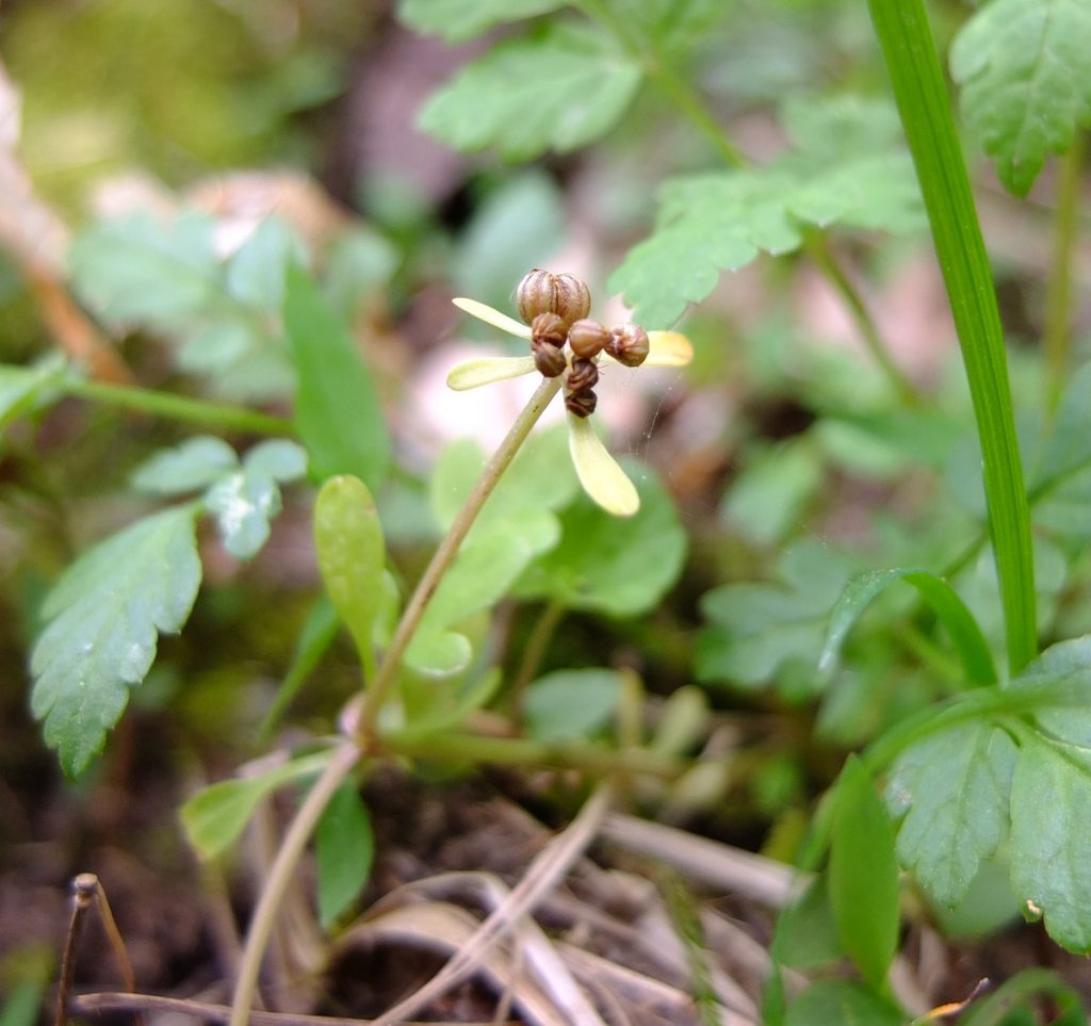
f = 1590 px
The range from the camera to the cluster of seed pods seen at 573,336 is 0.07 meters.
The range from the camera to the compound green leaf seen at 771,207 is 0.08 meters.
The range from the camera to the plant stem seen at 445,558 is 0.07 meters.
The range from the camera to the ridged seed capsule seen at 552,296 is 0.07 meters.
